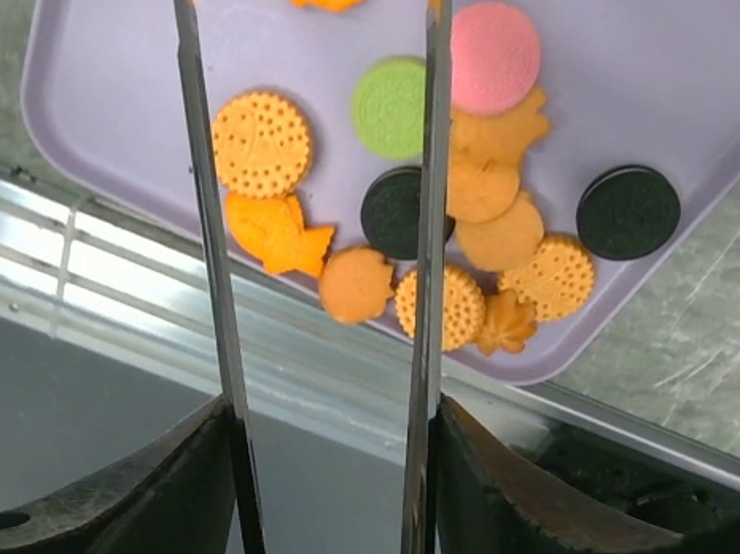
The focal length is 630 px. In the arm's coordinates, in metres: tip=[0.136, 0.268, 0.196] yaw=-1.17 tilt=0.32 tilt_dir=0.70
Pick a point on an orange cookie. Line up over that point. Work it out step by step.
Orange cookie: at (260, 129)
Going straight down, the gripper lands at: (384, 171)
Offset right in the image ≈ -0.056 m
Offset up in the image ≈ 0.022 m
Image right, in the arm's axes = (cos(yaw), sin(yaw)) = (cos(-1.17), sin(-1.17)) = (0.390, -0.921)
Image up, in the arm's axes = (-sin(yaw), cos(yaw)) = (0.921, 0.390)
Move = offset right × image right + offset up × image up = -0.056 × (0.390, -0.921) + 0.022 × (0.921, 0.390) = (-0.002, 0.060) m
Goal = tip + move = (0.136, 0.268) + (-0.002, 0.060) = (0.134, 0.328) m
Distance to move = √((-0.002)² + 0.060²) = 0.060 m
Lined up already (within 0.02 m)? 0.060 ≥ 0.02, so no
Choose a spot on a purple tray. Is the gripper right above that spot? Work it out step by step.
Purple tray: at (681, 58)
Going straight down, the gripper lands at: (384, 171)
Offset right in the image ≈ 0.126 m
Offset up in the image ≈ 0.051 m
Image right, in the arm's axes = (cos(yaw), sin(yaw)) = (cos(-1.17), sin(-1.17)) = (0.390, -0.921)
Image up, in the arm's axes = (-sin(yaw), cos(yaw)) = (0.921, 0.390)
Move = offset right × image right + offset up × image up = 0.126 × (0.390, -0.921) + 0.051 × (0.921, 0.390) = (0.096, -0.096) m
Goal = tip + move = (0.136, 0.268) + (0.096, -0.096) = (0.232, 0.172) m
Distance to move = √(0.096² + (-0.096)²) = 0.136 m
Lined up (within 0.02 m)? 0.136 ≥ 0.02, so no
